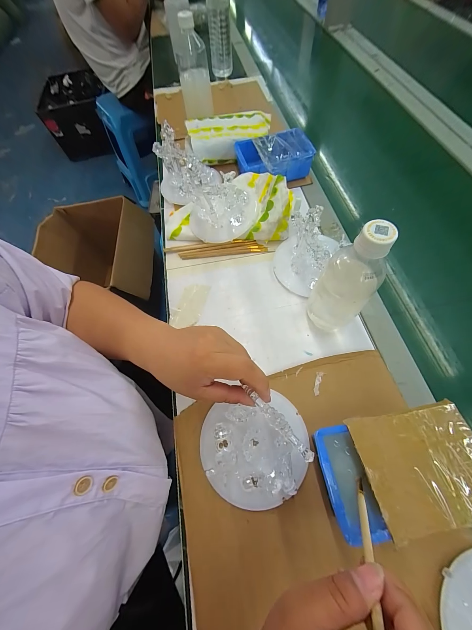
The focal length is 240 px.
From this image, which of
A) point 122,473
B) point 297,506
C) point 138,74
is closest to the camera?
point 122,473

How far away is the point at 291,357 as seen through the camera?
0.344m

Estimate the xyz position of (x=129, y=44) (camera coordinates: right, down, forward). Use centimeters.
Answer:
(-48.7, -122.9, 107.9)

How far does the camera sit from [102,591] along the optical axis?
0.188 meters

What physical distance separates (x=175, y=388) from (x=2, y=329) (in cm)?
14.3

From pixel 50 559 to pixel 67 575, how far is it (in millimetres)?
18

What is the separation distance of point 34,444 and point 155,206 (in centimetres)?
123.8

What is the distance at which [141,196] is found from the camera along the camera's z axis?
164.6cm

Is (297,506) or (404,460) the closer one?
(404,460)

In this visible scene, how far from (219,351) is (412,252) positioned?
0.713 meters

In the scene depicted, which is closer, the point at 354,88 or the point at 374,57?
the point at 374,57

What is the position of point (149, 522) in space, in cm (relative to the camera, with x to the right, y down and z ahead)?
(-8.9, 21.2, 24.2)

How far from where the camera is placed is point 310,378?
327 mm

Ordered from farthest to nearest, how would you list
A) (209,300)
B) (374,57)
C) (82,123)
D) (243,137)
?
(82,123), (374,57), (243,137), (209,300)

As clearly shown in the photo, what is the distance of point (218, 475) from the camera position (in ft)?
0.911

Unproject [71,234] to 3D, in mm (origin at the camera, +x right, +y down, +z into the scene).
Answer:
(-845, -411, 1218)

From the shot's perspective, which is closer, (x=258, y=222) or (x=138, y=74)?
(x=258, y=222)

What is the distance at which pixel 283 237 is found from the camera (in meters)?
0.425

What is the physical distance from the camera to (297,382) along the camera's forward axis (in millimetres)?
326

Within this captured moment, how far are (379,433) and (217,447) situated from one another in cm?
17.9

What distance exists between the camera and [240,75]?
0.759 metres

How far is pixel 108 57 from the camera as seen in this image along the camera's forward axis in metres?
1.093

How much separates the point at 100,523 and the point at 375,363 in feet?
1.150
